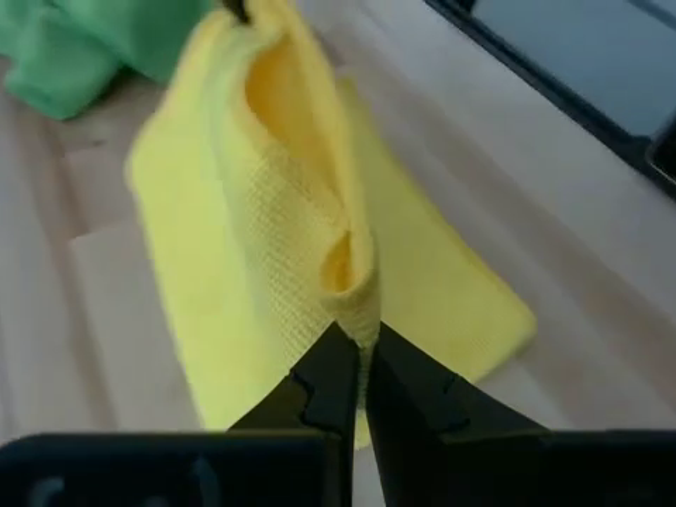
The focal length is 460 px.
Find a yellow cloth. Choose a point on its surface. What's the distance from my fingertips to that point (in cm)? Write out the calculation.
Where the fingertips would meet: at (358, 337), depth ≈ 11.0 cm
Yellow cloth: at (273, 189), depth ≈ 13.7 cm
Ahead = object depth - fingertip depth = 13.7 - 11.0 = 2.7 cm
Right of the fingertips ≈ -2.3 cm
Down from the fingertips ≈ -4.0 cm
Straight-line distance = √(ahead² + right² + down²) = √(2.7² + (-2.3)² + (-4.0)²) = 5.3 cm
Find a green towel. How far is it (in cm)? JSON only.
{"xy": [69, 41], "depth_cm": 31.5}
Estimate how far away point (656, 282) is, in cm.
23.1
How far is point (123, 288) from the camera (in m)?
0.24
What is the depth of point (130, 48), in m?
0.32
